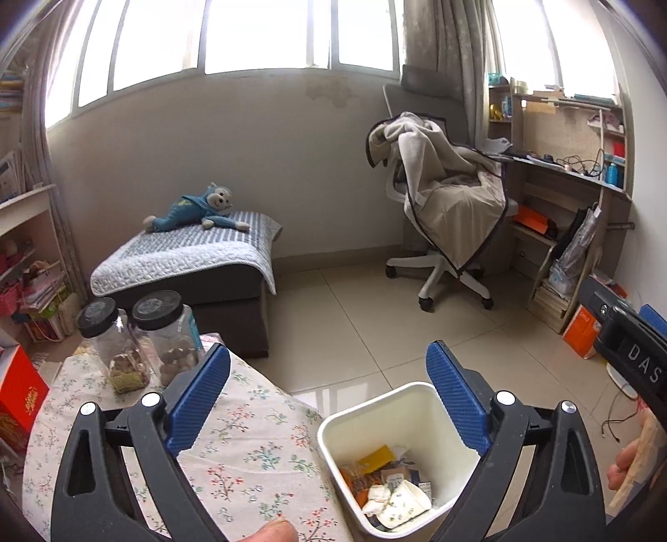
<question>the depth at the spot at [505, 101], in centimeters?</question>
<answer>107.9 cm</answer>
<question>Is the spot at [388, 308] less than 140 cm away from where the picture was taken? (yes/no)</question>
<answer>yes</answer>
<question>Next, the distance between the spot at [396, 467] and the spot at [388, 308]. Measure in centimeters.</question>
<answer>71.4 cm</answer>
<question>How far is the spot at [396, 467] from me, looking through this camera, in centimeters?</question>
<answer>39.9 cm</answer>
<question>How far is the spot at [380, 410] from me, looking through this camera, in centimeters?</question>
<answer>38.4 cm</answer>
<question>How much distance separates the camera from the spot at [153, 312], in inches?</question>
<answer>13.0 in</answer>
